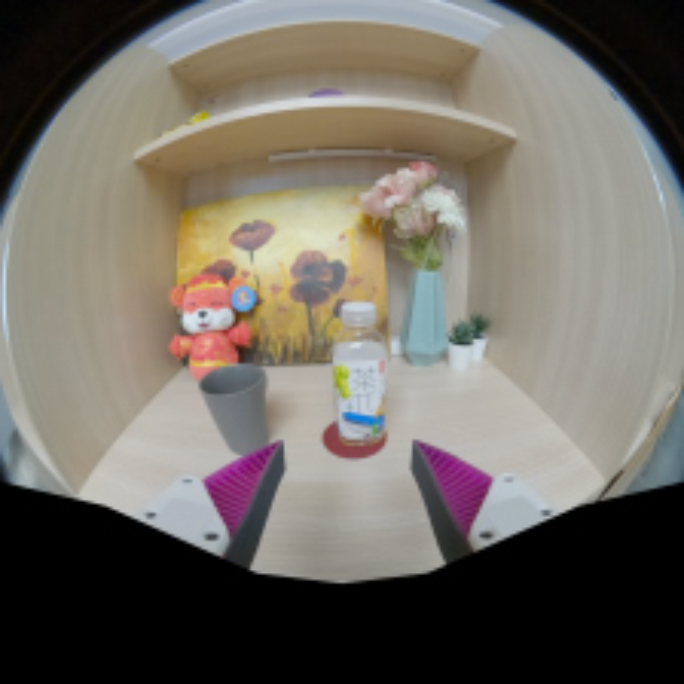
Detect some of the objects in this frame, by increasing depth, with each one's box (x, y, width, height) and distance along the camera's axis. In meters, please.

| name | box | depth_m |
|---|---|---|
| purple object | [415, 443, 77, 94] | 0.096 |
| purple object | [205, 443, 79, 125] | 0.097 |
| gray cup | [198, 363, 71, 92] | 0.274 |
| plastic drink bottle | [333, 302, 55, 144] | 0.287 |
| red round coaster | [324, 421, 64, 37] | 0.352 |
| pink and white flower | [409, 162, 28, 27] | 0.392 |
| pink and white flower | [376, 168, 42, 40] | 0.398 |
| pink and white flower | [360, 183, 31, 37] | 0.440 |
| pink and white flower | [394, 202, 43, 36] | 0.457 |
| red plush toy | [168, 275, 88, 104] | 0.468 |
| small potted succulent | [449, 321, 24, 48] | 0.518 |
| teal vase | [400, 269, 49, 97] | 0.521 |
| small potted succulent | [470, 315, 22, 45] | 0.546 |
| poppy flower painting | [177, 186, 211, 180] | 0.551 |

